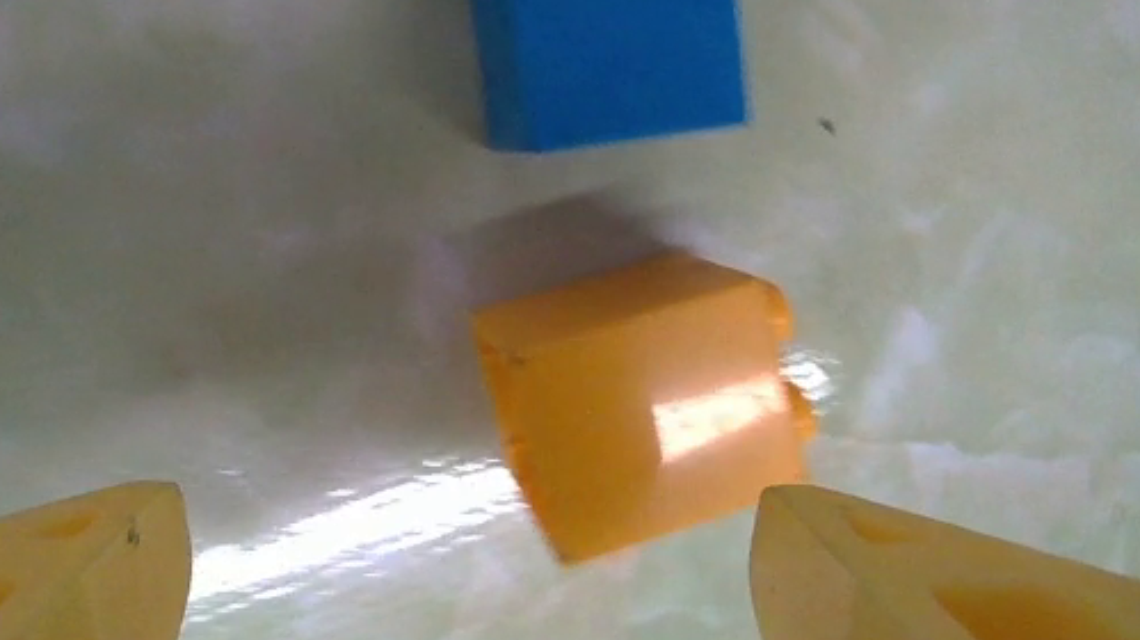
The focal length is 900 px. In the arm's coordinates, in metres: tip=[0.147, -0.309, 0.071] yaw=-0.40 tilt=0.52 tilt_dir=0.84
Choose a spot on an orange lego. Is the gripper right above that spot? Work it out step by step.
Orange lego: pixel (643, 401)
Spot straight below the gripper: (408, 364)
Offset right in the image ≈ 0.029 m
Offset up in the image ≈ 0.000 m
Image right, in the arm's axes = (cos(yaw), sin(yaw)) = (cos(-0.40), sin(-0.40)) = (0.921, -0.389)
Image up, in the arm's axes = (-sin(yaw), cos(yaw)) = (0.389, 0.921)
Move = offset right × image right + offset up × image up = 0.029 × (0.921, -0.389) + 0.000 × (0.389, 0.921) = (0.027, -0.011) m
Goal = tip + move = (0.147, -0.309) + (0.027, -0.011) = (0.174, -0.320) m
Length of the move = √(0.027² + (-0.011)²) = 0.029 m
Lined up (within 0.02 m)? 0.029 ≥ 0.02, so no
